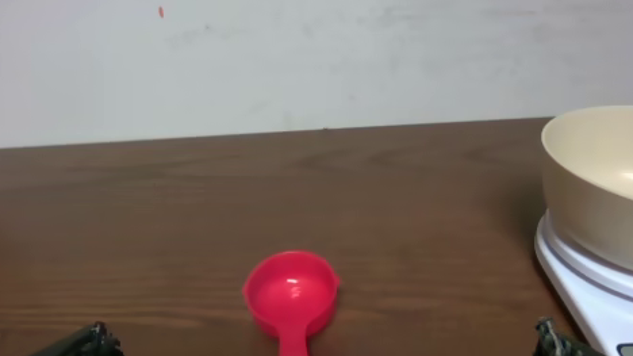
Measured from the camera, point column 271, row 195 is 47 centimetres away.
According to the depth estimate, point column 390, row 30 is 56 centimetres from the camera.
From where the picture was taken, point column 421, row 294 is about 33 centimetres away.
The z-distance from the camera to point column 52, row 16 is 55 centimetres.
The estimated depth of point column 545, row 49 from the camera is 57 centimetres.
